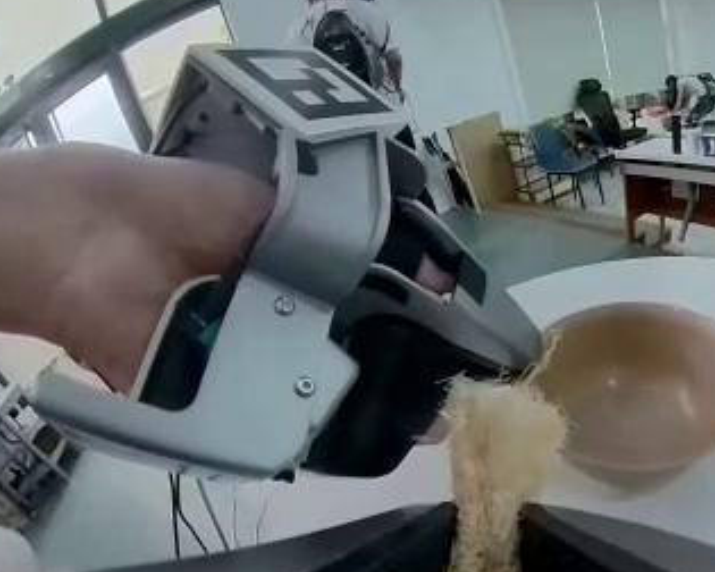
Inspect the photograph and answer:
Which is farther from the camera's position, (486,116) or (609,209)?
(486,116)

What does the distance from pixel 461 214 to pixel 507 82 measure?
1.59 meters

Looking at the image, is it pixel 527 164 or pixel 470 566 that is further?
pixel 527 164

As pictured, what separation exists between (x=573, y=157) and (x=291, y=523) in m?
3.36

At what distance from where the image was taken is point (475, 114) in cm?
312.2

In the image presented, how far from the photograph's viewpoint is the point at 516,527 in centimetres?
7.6

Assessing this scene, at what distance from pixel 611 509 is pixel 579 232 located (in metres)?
2.03

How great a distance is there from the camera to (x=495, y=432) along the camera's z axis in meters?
0.09

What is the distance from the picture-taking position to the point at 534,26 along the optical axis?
300.2cm

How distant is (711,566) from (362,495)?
0.20 m

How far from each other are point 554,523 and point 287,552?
0.219 ft

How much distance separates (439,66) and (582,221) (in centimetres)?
199.8

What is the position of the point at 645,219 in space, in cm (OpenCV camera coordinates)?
(161.3, -47.0, 152.9)

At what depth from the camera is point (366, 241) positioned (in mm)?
116

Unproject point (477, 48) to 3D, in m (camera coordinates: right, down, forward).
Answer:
(0.968, -2.351, 2.958)

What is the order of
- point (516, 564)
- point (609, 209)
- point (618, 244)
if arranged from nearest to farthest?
point (516, 564), point (618, 244), point (609, 209)

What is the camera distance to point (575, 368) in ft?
0.63

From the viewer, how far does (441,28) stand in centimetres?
285.0

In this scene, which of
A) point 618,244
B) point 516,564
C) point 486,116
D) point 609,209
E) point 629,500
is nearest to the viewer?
point 516,564

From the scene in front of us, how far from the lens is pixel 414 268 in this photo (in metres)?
0.16

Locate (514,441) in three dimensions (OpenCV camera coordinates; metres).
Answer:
(0.043, 0.045, 0.085)

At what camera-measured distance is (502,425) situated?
0.09 metres

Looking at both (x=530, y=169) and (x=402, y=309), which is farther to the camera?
(x=530, y=169)
